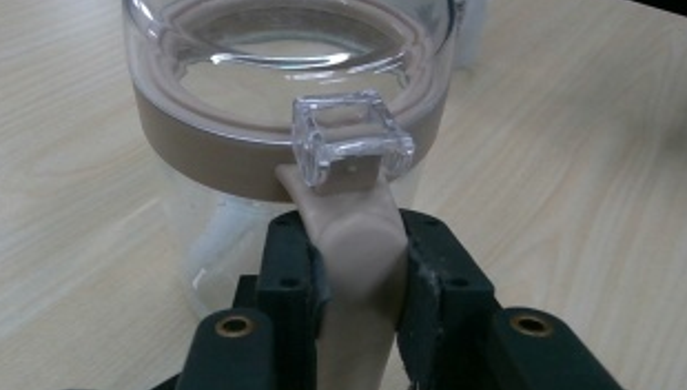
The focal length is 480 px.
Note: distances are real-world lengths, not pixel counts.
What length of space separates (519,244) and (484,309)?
14.3 centimetres

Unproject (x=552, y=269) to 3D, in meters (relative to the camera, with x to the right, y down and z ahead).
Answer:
(0.085, 0.031, 0.201)

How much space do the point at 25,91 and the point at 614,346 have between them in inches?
11.82

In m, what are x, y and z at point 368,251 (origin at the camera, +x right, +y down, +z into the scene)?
(0.004, 0.010, 0.086)

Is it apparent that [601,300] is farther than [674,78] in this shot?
No

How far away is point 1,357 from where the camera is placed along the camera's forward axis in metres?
0.147

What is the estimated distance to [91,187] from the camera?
205 millimetres

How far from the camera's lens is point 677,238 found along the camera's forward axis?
0.722 ft

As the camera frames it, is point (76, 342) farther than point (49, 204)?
No

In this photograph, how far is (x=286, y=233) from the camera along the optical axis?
92 millimetres

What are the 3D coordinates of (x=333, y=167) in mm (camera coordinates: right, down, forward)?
(-2, -5, 87)

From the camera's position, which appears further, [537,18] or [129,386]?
[537,18]

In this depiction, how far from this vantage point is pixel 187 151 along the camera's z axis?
0.355 ft

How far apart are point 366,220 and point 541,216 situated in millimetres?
161

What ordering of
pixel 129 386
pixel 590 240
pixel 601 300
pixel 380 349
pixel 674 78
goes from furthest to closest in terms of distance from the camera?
pixel 674 78
pixel 590 240
pixel 601 300
pixel 129 386
pixel 380 349

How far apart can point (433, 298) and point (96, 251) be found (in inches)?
6.01

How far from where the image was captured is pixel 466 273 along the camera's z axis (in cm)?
8.0

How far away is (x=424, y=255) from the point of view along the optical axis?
86mm

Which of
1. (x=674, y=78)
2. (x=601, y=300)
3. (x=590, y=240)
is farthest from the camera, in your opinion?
(x=674, y=78)

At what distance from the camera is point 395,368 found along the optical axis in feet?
0.526

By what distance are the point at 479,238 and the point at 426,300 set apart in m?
0.137

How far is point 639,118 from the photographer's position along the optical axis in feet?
0.949
